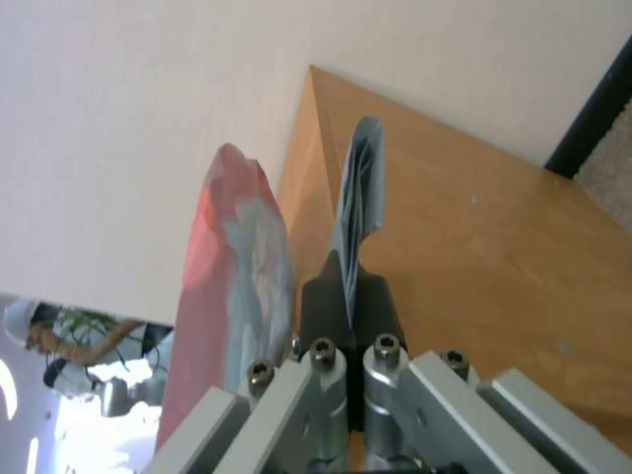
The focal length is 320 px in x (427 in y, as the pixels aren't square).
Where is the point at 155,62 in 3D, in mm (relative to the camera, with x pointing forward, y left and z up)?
(380, 194, 159)

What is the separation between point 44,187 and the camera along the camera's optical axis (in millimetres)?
437

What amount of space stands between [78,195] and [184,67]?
220 millimetres

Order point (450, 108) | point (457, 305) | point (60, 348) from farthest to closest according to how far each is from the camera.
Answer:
point (60, 348) → point (450, 108) → point (457, 305)

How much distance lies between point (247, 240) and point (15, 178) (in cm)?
47.4

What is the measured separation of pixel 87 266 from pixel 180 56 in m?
0.31

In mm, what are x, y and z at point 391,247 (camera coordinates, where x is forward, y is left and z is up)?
(210, -49, -4)

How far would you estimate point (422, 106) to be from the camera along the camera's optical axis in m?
0.44

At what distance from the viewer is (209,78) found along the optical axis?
0.40m

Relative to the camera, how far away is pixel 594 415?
185 millimetres

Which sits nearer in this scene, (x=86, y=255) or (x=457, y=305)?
(x=457, y=305)

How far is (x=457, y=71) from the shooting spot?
0.42 metres

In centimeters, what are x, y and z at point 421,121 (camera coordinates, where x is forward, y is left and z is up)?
(41.0, -13.4, 11.3)

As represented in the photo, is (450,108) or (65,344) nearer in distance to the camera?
(450,108)

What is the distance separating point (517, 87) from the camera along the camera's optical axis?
44.2 centimetres

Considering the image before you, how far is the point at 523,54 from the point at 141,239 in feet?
1.92

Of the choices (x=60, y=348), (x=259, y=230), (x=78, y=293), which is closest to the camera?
(x=259, y=230)

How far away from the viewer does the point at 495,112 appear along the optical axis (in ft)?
1.49

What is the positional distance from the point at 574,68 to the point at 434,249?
1.273ft

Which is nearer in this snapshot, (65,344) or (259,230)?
(259,230)

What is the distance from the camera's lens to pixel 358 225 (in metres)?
0.11

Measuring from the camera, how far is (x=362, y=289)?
4.71 inches

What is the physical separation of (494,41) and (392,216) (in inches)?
11.98
